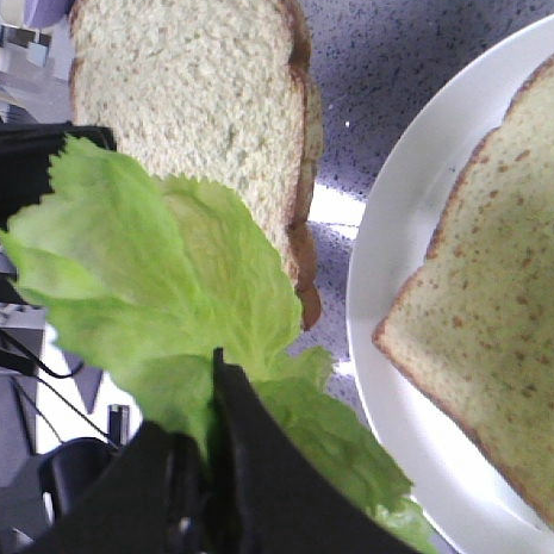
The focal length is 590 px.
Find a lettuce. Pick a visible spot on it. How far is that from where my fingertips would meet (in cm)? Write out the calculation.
Where the fingertips would meet: at (209, 415), depth ~ 11.7 cm
Lettuce: at (154, 273), depth ~ 10.7 cm
Ahead = object depth - fingertip depth = 10.7 - 11.7 = -1.0 cm
Right of the fingertips ~ -1.0 cm
Down from the fingertips ~ -2.8 cm
Straight-line distance = sqrt(ahead**2 + right**2 + down**2) = sqrt((-1.0)**2 + (-1.0)**2 + (-2.8)**2) = 3.1 cm
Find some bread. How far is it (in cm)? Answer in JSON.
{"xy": [191, 68], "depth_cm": 22.1}
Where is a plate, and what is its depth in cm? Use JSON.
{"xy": [468, 503], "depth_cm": 20.8}
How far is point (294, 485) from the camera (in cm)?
7.4
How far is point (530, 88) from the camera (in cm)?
20.0
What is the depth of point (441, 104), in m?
0.235
